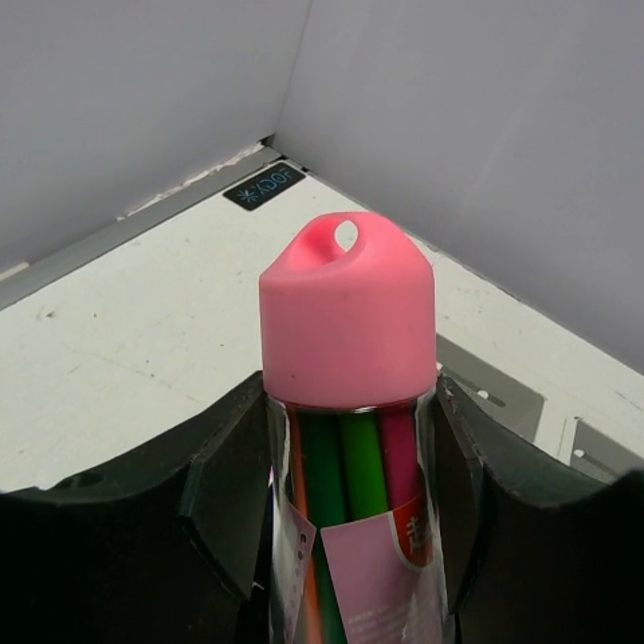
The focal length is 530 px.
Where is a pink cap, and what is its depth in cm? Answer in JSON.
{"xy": [348, 315], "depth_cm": 11.4}
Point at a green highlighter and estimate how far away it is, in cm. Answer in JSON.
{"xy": [360, 435], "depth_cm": 11.4}
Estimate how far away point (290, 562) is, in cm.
12.1
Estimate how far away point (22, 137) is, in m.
0.33
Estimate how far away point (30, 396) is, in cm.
30.6
